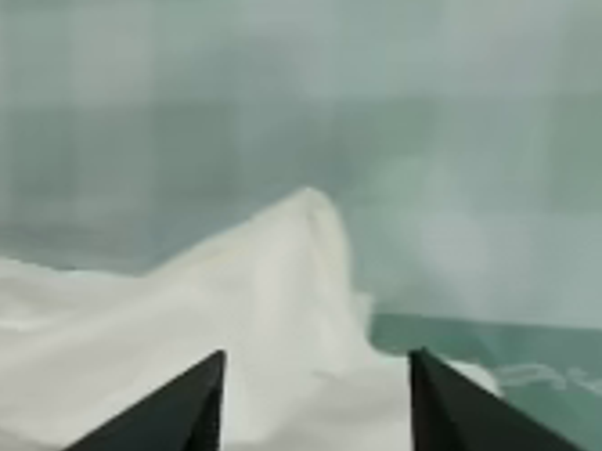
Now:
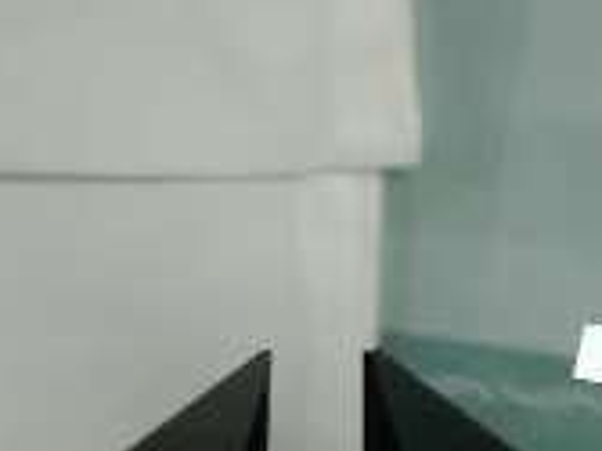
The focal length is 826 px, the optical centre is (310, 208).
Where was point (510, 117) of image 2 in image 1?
out of view
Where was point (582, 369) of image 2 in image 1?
out of view
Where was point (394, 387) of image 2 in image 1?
on the gripper
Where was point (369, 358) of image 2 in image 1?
on the gripper
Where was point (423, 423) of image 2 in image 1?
on the gripper
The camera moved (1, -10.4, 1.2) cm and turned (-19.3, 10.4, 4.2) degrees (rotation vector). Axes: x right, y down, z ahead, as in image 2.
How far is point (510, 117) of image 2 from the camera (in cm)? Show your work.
In image 1: out of view, so can't triangulate
Depth ≈ 22.5 cm
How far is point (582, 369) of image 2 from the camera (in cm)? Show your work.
In image 1: out of view, so can't triangulate
Depth ≈ 26.7 cm
